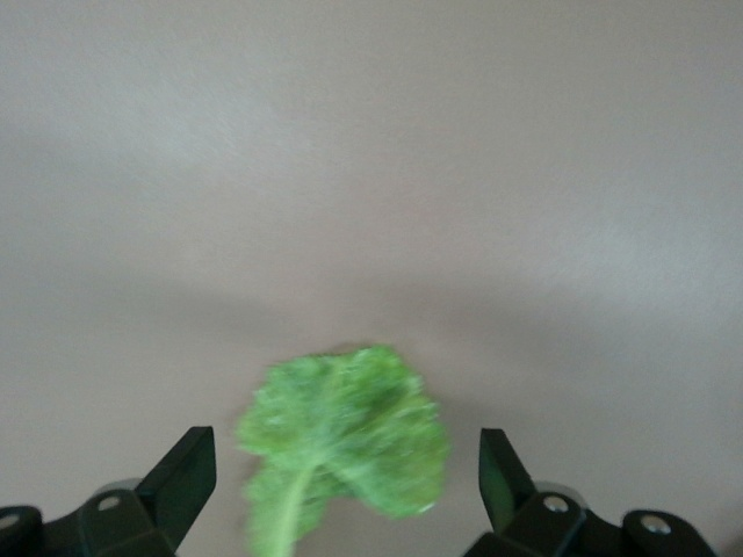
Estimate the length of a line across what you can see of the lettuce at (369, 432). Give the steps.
Real size ~ 12.5 cm
Edge pixels: (260, 468), (437, 411)
Apparent size = sqrt((437 - 260)**2 + (468 - 411)**2) = 186 px
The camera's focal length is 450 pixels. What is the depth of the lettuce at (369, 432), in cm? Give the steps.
Depth = focal length * real size / apparent size = 450 * 12.5 / 186 = 30.2 cm
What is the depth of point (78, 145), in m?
0.27
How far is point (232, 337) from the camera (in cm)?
28.9
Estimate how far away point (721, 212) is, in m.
0.29
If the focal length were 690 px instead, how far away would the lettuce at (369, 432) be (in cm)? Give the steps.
Depth = focal length * real size / apparent size = 690 * 12.5 / 186 = 46.4 cm
